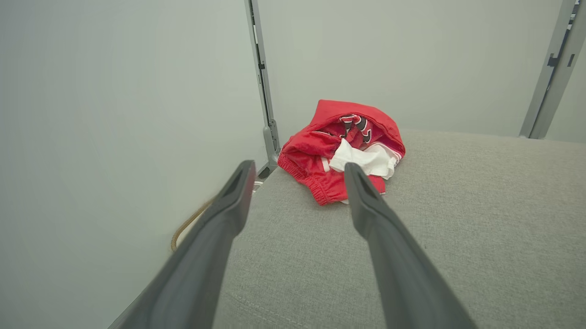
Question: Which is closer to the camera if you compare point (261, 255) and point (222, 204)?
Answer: point (222, 204)

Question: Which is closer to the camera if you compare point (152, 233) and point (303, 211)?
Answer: point (303, 211)

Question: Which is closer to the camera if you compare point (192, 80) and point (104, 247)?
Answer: point (104, 247)

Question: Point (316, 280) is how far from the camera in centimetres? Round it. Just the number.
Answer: 24

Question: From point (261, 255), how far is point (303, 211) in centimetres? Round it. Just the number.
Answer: 8

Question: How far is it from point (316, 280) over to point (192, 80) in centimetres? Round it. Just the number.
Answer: 59

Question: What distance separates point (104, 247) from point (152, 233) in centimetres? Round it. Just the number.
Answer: 11

